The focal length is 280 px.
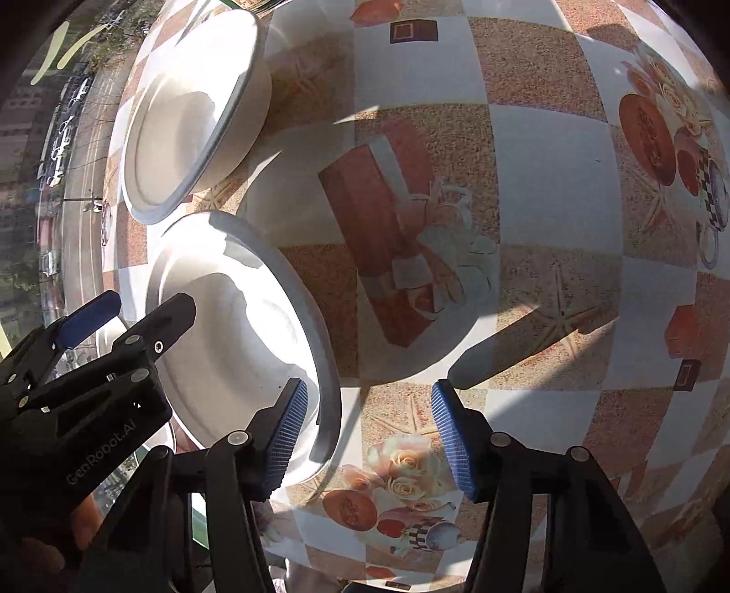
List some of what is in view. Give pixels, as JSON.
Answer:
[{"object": "bowl", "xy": [237, 336]}]

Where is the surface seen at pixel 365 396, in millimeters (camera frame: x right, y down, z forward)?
(-2, 45, 144)

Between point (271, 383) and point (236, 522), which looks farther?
point (271, 383)

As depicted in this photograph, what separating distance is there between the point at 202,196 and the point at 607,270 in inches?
9.20

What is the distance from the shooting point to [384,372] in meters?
0.138

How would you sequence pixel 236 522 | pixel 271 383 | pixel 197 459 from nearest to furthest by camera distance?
pixel 236 522
pixel 197 459
pixel 271 383

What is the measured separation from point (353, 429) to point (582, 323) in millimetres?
133

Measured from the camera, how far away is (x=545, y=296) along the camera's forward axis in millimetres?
106

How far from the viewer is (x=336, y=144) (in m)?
0.119

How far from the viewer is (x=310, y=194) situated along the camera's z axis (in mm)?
128

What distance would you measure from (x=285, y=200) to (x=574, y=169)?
0.141 meters

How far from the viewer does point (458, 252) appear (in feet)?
0.377

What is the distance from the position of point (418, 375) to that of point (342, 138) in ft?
0.397

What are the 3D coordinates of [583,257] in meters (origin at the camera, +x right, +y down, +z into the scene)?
(0.094, -0.024, 0.096)

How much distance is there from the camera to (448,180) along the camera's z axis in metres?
0.109

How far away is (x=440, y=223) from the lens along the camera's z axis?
0.376ft

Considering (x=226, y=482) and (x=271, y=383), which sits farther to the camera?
(x=271, y=383)

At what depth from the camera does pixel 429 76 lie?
0.320 ft
